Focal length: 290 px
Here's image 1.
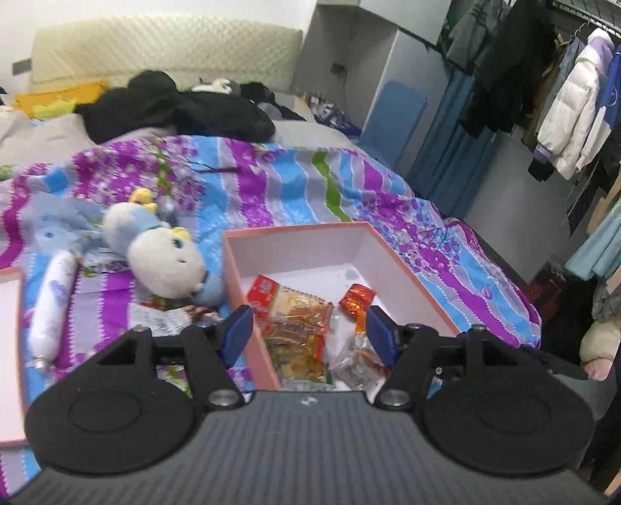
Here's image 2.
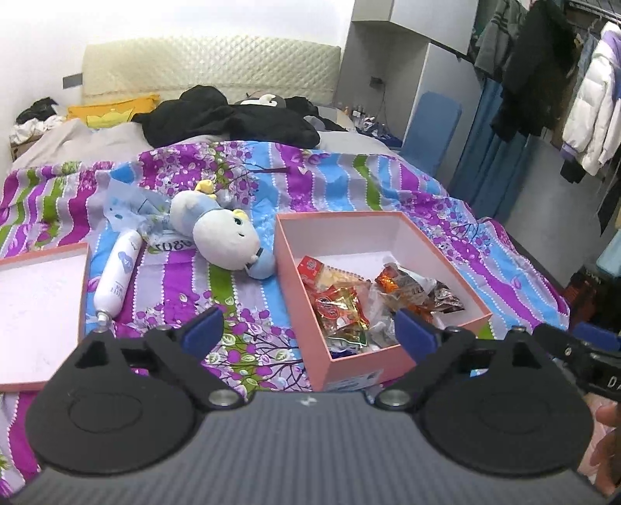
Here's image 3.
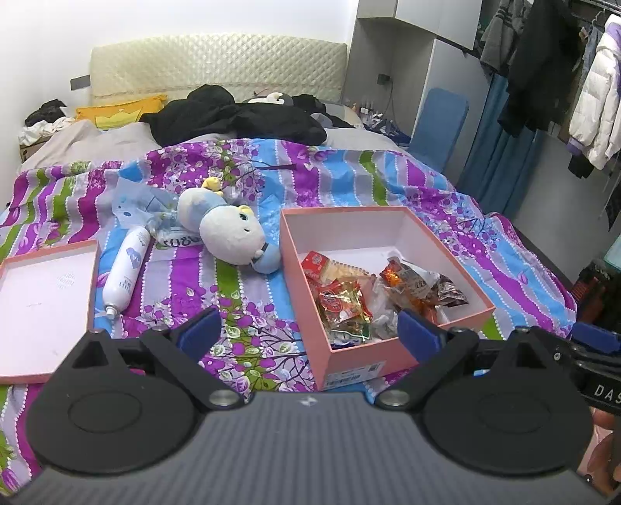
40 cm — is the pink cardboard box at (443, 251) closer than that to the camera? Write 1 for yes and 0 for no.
0
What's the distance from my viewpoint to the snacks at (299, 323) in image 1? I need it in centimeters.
About 48.7 cm
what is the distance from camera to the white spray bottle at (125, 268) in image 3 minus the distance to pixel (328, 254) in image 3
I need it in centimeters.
About -19.6 cm
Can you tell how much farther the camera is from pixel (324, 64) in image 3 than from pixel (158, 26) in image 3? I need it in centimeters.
About 48.0 cm
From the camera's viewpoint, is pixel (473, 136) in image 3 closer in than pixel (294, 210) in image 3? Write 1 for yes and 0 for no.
0
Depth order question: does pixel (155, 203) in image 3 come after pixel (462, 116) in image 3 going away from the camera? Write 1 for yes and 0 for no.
0
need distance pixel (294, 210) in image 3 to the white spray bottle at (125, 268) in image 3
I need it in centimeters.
About 35.7 cm
